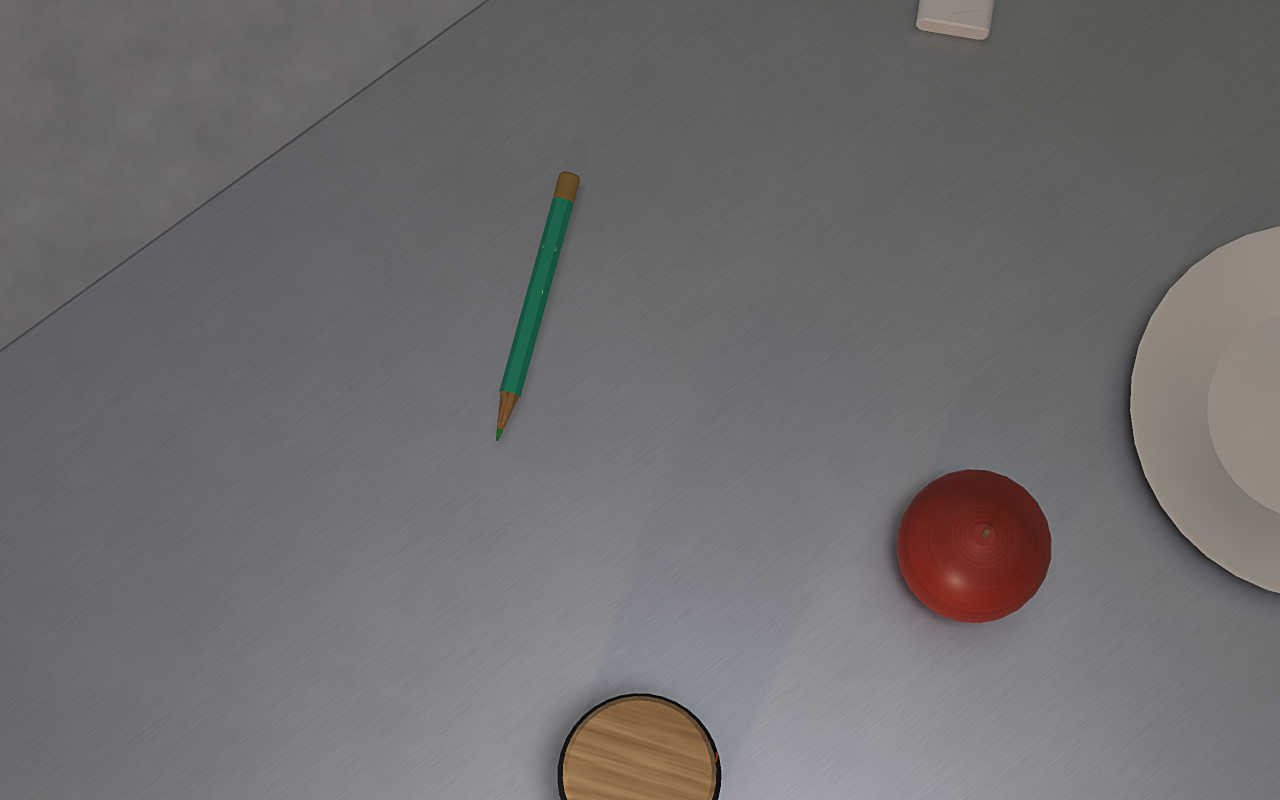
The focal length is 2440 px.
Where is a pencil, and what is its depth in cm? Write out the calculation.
Position in the image: (536, 296)
Edges: (496, 440), (570, 173)
Size in pixels = √((570 - 496)² + (440 - 173)²) = 277 px
True size ≈ 13.7 cm
Depth = focal length × true size / size in pixels = 2440 × 13.7 / 277 = 120.7 cm
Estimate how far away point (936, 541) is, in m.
1.113
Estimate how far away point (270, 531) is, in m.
1.174
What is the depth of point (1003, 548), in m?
1.109
